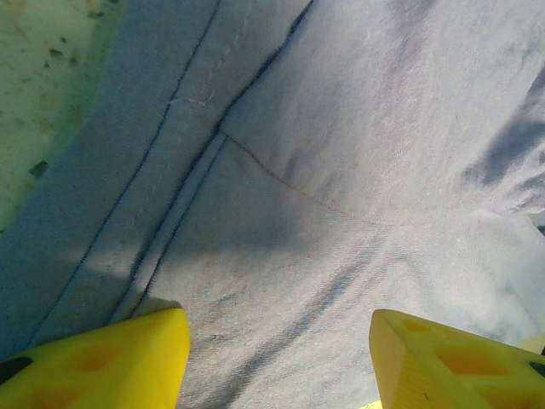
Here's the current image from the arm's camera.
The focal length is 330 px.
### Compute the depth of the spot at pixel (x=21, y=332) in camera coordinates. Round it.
7 cm

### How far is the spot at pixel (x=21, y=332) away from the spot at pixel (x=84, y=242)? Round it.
2 cm

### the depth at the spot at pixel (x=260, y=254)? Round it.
10 cm

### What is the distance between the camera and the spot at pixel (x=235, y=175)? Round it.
9 cm

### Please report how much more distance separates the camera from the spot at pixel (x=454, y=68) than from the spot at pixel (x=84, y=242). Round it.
7 cm

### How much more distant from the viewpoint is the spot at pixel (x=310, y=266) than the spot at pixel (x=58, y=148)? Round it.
5 cm

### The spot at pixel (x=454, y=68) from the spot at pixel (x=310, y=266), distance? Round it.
11 cm

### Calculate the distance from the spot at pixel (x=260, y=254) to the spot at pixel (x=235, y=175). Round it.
3 cm

